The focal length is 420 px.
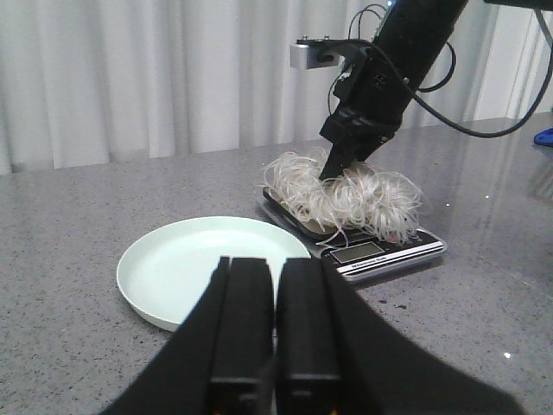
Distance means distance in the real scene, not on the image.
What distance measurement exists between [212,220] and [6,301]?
0.210 metres

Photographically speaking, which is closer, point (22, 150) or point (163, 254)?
point (163, 254)

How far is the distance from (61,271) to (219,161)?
37.1 centimetres

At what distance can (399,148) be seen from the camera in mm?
875

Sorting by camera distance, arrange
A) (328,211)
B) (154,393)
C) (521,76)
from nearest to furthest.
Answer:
(154,393)
(328,211)
(521,76)

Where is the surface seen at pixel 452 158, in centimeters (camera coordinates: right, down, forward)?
(33.8, -5.7, 82.3)

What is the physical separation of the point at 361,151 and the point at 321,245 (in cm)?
10.6

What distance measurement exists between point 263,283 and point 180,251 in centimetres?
37.4

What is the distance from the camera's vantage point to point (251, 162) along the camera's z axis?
756 mm

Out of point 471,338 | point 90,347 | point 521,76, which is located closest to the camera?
point 90,347

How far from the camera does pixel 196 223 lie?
48.8 cm

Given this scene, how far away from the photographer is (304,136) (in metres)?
0.903

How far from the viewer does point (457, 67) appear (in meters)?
1.039

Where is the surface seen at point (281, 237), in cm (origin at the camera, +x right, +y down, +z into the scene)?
(0.4, 5.4, 46.5)

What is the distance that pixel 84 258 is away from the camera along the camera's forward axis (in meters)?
0.448

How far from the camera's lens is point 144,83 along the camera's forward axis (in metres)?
0.706

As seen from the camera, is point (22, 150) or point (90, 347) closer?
point (90, 347)

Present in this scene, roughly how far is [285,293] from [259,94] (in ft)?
2.497

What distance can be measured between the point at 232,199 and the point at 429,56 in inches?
12.80

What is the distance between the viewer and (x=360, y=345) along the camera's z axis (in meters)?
0.073

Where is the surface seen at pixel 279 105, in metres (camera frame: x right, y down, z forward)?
(0.005, -0.163, 0.837)

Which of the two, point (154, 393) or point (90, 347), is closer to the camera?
point (154, 393)

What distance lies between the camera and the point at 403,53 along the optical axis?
380 millimetres
